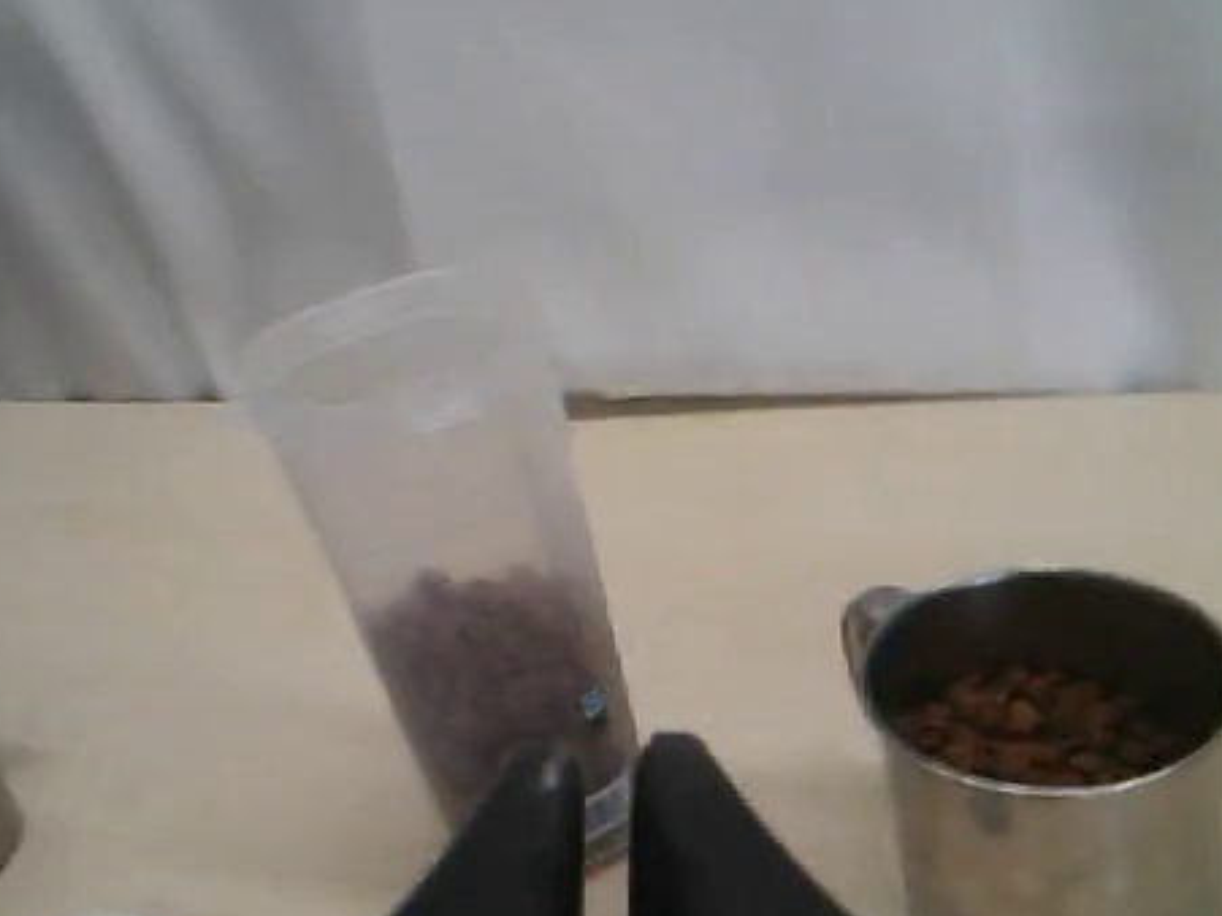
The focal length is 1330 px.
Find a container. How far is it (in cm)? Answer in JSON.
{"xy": [405, 399], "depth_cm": 30.9}
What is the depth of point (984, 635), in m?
0.35
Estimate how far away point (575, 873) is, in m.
0.09
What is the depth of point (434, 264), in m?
0.66
